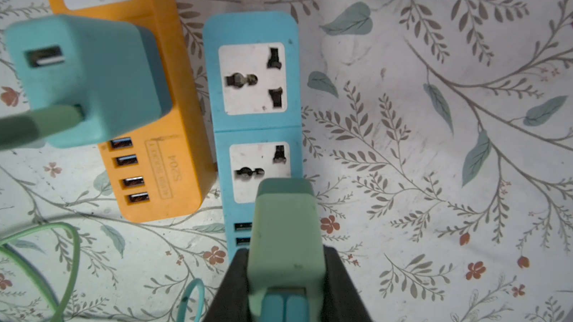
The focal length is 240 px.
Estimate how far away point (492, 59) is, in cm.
15.9
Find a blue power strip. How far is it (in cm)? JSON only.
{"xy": [249, 42], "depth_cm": 12.3}
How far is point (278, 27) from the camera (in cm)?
12.2
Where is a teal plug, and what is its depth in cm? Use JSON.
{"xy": [89, 64], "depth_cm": 7.9}
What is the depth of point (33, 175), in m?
0.17
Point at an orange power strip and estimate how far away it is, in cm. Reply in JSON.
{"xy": [161, 180], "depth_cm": 13.9}
